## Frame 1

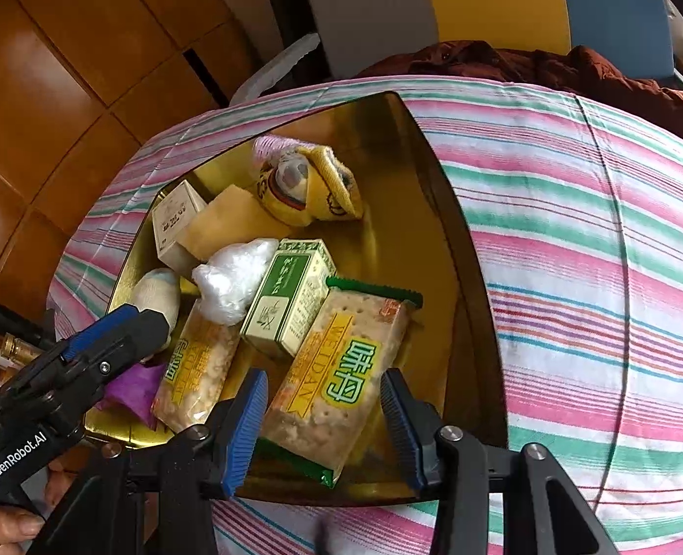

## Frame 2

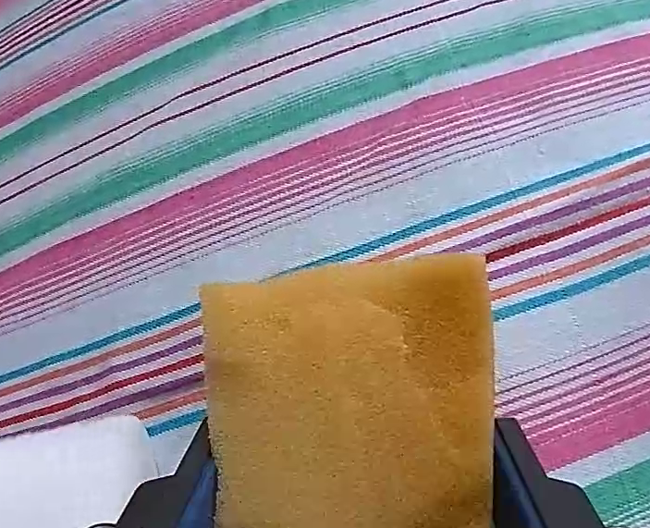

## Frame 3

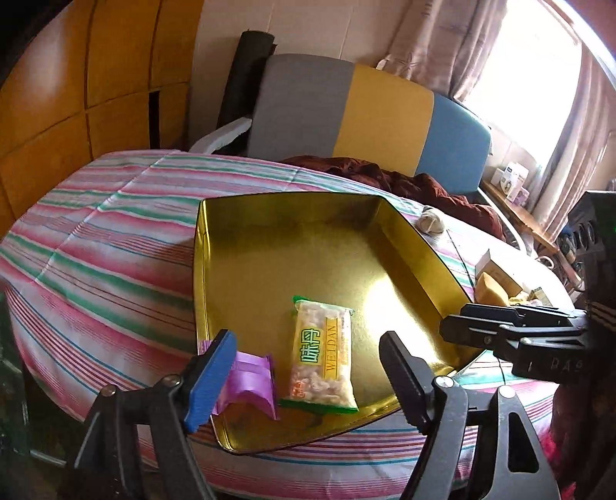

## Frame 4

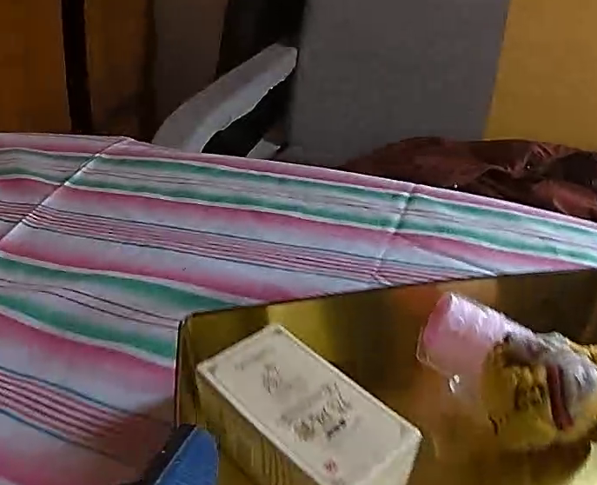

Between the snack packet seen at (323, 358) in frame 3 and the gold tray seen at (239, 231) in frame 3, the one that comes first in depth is the snack packet.
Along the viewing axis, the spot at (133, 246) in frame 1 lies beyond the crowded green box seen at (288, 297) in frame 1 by 3.2 inches.
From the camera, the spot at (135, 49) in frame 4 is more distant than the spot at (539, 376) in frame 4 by 41.0 inches.
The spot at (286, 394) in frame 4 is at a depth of 9.3 inches.
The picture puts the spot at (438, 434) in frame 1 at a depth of 3.0 inches.
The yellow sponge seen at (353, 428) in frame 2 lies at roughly 3.8 inches from the camera.
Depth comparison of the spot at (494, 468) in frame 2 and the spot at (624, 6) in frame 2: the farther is the spot at (624, 6) in frame 2.
